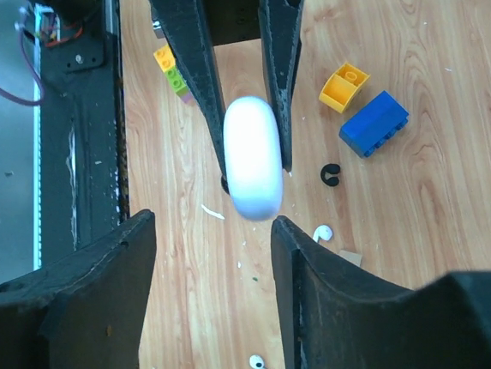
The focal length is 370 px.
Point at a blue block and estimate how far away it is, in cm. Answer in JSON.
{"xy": [378, 122], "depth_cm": 40.3}
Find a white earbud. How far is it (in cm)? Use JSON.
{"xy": [256, 363], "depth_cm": 41.8}
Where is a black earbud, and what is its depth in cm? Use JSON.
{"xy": [330, 170], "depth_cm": 42.9}
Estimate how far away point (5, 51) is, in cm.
56.7
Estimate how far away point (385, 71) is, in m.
0.442
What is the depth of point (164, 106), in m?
0.497
